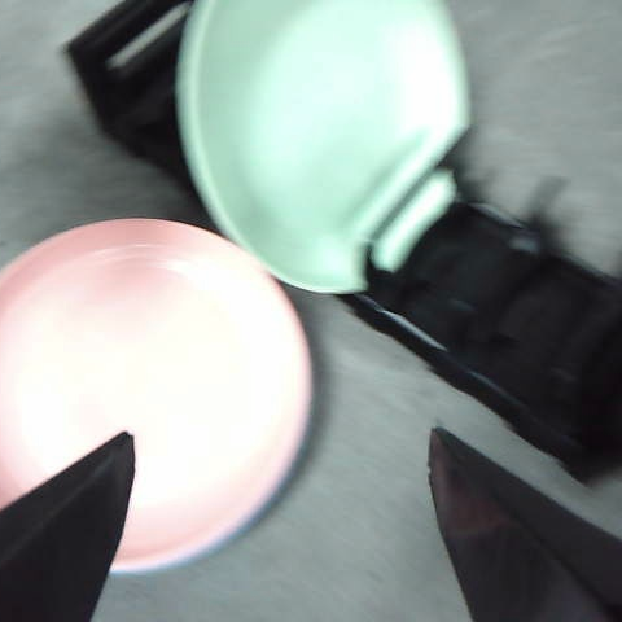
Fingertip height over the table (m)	0.223
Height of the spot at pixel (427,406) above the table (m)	0.000
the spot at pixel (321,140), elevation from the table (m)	0.066
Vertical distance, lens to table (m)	0.347
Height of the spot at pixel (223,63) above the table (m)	0.126
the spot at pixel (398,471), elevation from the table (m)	0.000
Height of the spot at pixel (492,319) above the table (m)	0.028
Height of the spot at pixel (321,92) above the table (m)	0.082
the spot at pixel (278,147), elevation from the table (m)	0.078
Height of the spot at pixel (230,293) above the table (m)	0.016
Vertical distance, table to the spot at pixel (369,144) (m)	0.049
